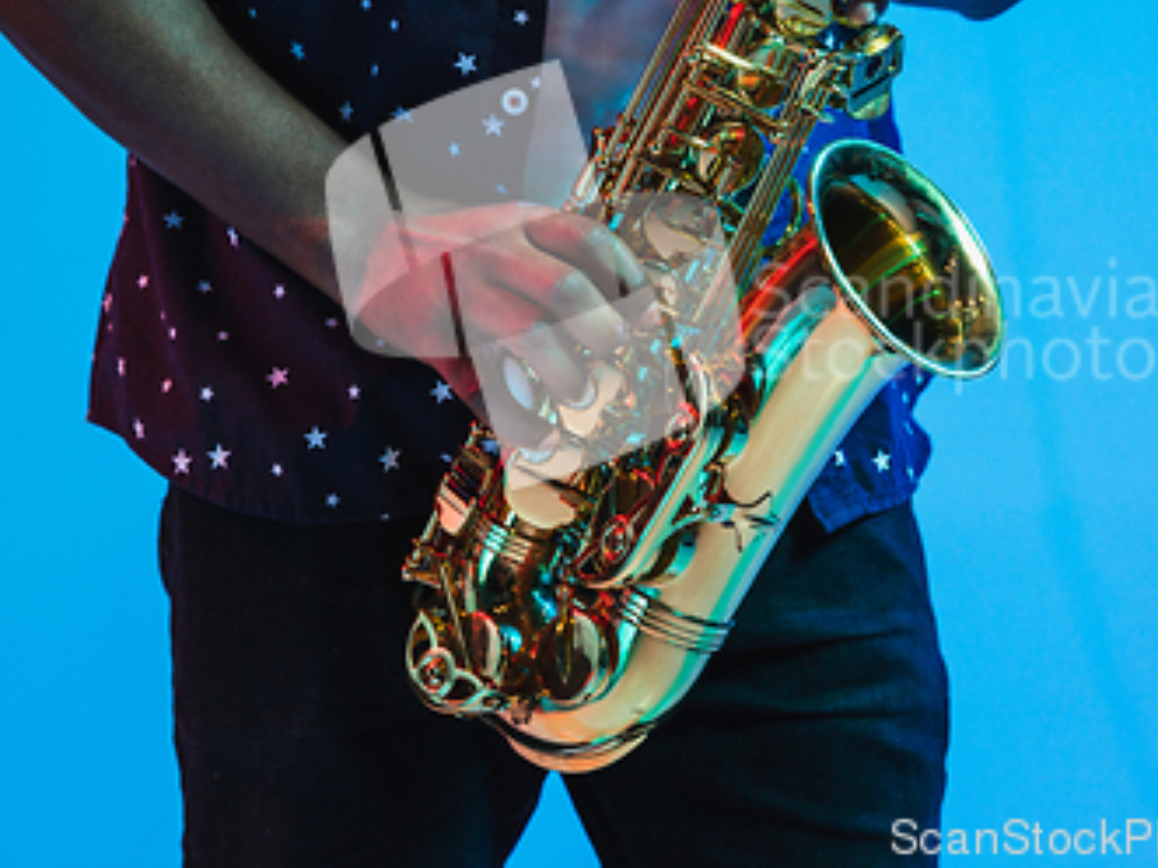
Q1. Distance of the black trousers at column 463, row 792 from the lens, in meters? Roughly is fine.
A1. About 1.02 m.

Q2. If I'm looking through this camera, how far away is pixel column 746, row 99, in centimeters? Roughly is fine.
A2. About 103 cm.

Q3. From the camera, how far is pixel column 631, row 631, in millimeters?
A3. About 989 mm.

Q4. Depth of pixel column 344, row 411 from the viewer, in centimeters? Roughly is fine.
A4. About 98 cm.

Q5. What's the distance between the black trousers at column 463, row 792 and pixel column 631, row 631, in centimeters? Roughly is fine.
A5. About 13 cm.

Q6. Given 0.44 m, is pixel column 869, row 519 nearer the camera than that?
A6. No.

